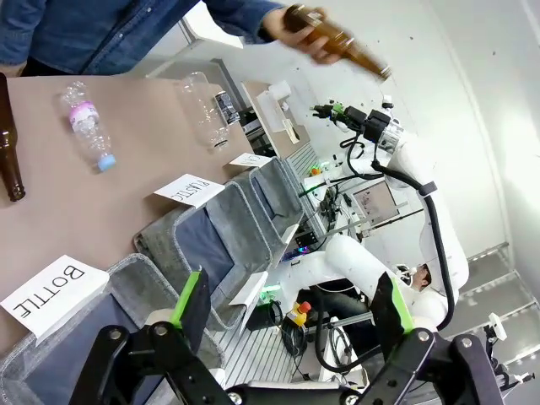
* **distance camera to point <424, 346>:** 3.3 inches
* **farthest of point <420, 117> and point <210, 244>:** point <420, 117>
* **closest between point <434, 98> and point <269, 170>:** point <269, 170>
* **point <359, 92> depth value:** 128.6 inches
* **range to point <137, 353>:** 3.5 inches
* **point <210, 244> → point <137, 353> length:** 24.3 inches
